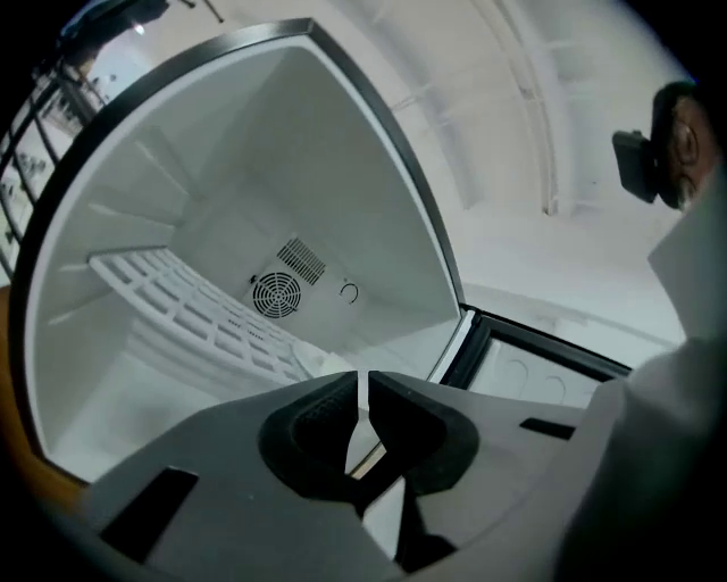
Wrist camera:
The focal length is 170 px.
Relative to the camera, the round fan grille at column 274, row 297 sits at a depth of 266 millimetres.
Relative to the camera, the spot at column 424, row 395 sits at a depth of 68 millimetres.
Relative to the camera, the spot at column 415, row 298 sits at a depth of 287 millimetres.
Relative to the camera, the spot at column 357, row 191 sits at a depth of 160 millimetres.
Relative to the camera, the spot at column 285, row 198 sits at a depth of 238 millimetres.
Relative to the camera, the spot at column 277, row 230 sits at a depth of 250 millimetres.
